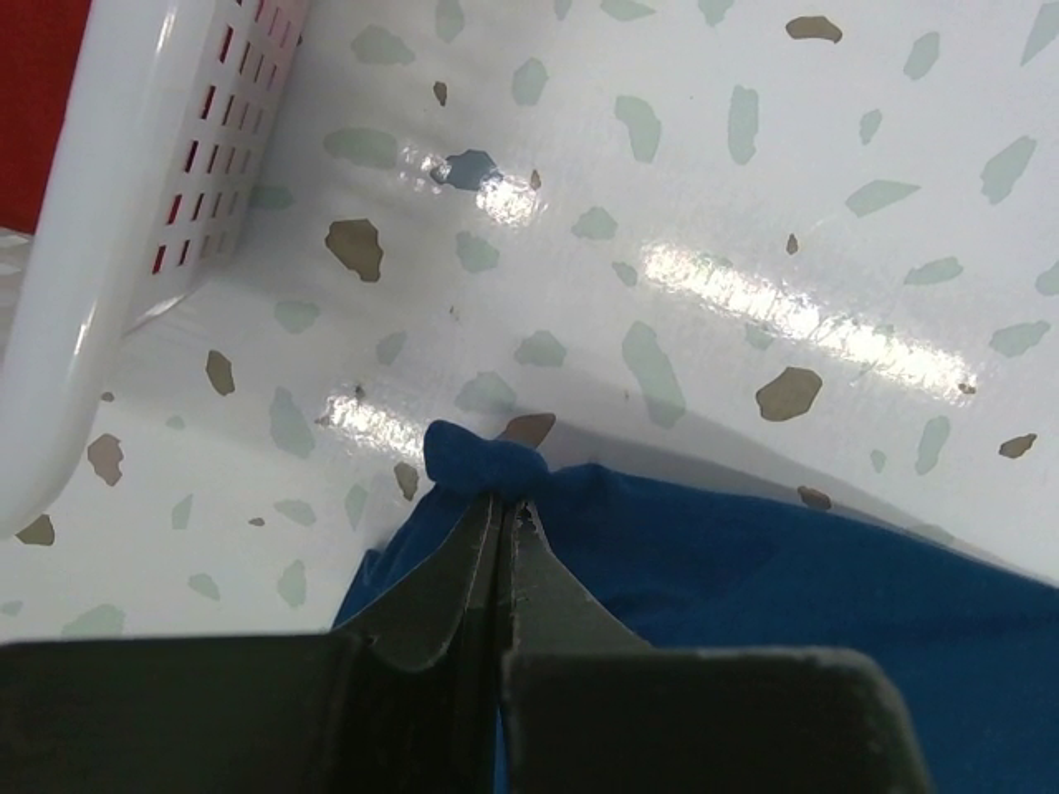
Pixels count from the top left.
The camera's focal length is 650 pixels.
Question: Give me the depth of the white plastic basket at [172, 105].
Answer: The depth is 79 mm.

